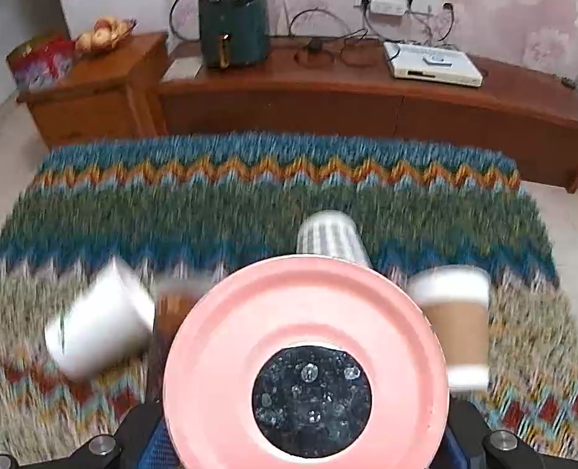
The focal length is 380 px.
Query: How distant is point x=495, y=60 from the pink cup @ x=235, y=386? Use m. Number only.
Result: 1.735
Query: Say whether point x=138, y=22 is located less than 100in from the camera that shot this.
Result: Yes
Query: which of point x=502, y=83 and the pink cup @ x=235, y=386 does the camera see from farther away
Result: point x=502, y=83
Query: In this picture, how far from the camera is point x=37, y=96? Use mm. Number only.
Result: 1071
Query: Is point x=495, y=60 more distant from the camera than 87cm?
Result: Yes
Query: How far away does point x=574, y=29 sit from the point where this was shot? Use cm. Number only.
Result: 113.2
